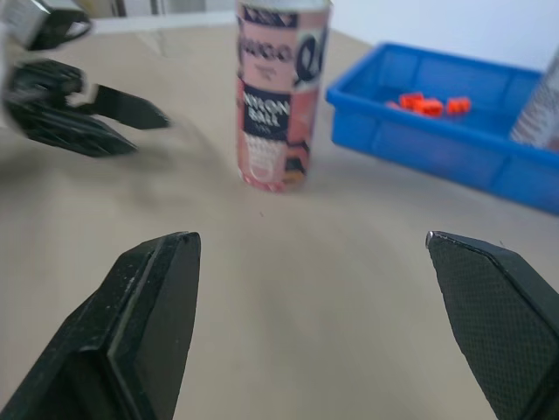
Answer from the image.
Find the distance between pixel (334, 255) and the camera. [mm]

It's roughly 256 mm from the lens.

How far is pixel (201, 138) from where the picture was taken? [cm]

Estimated at 36.4 cm.

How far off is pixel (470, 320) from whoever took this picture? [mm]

It's about 79 mm away.

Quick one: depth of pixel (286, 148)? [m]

Around 0.282 m.

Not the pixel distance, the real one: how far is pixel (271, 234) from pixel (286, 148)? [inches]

Roughly 2.9 in in a straight line.

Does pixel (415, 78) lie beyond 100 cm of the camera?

No.

